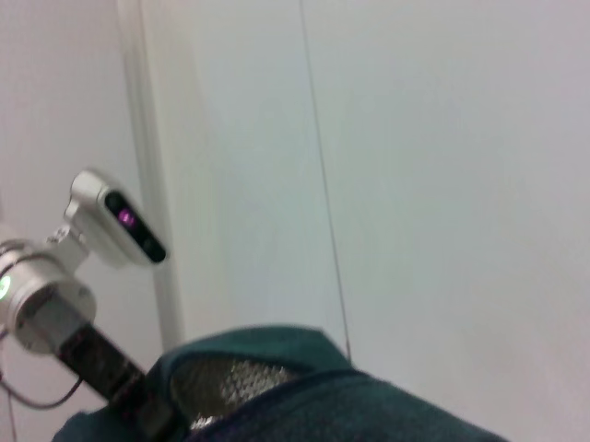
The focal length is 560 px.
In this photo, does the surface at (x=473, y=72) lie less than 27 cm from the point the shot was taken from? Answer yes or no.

no

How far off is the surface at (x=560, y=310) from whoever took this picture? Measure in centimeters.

44.3 cm

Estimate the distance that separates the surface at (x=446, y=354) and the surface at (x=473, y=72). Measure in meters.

0.272 m

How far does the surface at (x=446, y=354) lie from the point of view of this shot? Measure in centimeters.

56.1 cm

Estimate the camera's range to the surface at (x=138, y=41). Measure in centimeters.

143.8 cm

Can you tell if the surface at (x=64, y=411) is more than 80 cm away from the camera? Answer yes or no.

yes

